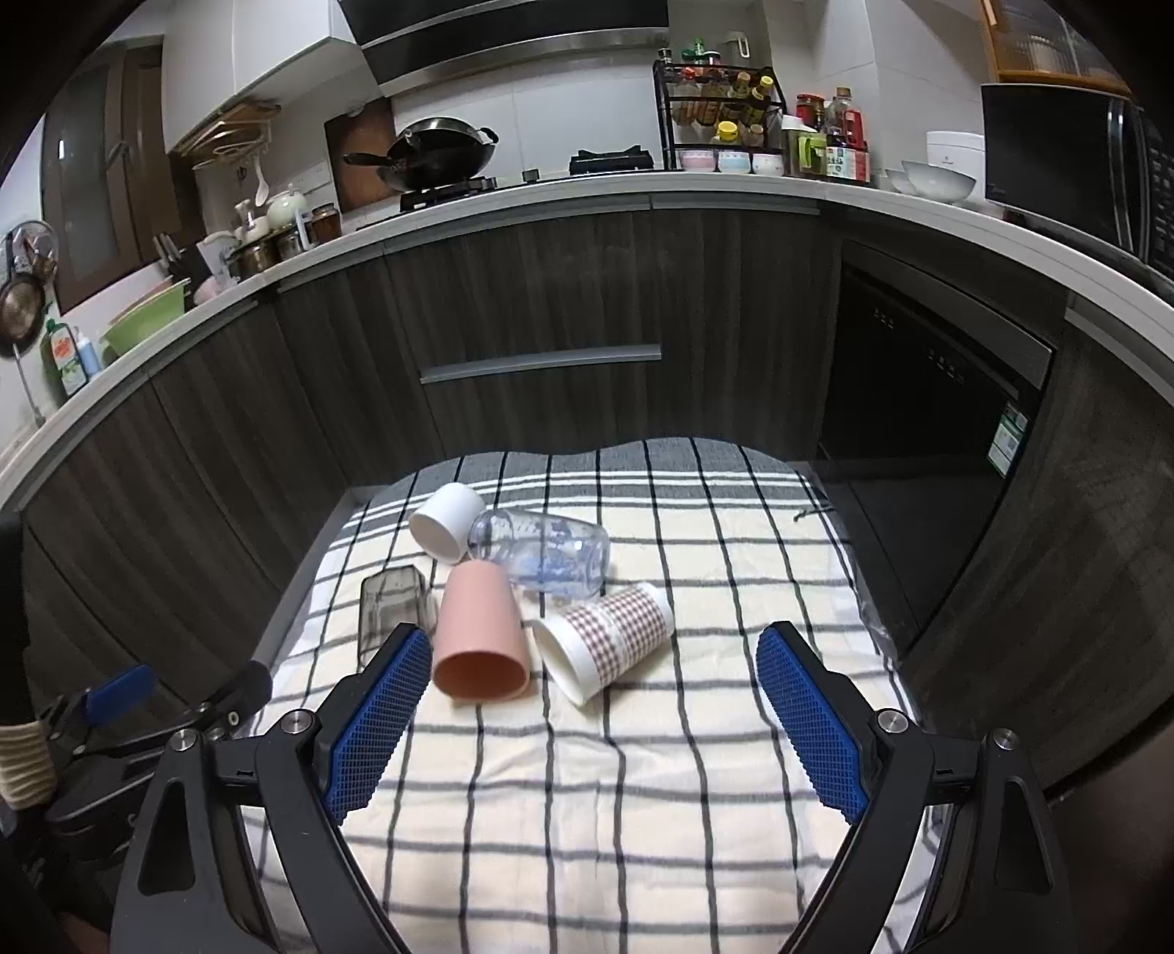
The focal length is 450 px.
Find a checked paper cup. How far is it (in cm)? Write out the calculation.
Position in the image: (606, 639)
Edges: (593, 600), (622, 676)
Size in pixels = √((622 - 593)² + (676 - 600)²) = 81 px
Actual size ≈ 6.0 cm
Depth = focal length × actual size / size in pixels = 450 × 6.0 / 81 = 33.3 cm
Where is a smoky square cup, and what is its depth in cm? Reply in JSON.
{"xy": [389, 606], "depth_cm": 40.6}
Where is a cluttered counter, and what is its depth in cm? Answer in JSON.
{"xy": [588, 191], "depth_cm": 72.7}
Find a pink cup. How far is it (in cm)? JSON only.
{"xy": [481, 635], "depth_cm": 30.4}
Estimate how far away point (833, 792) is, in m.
0.066
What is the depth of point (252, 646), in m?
0.820
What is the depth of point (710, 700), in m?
0.315
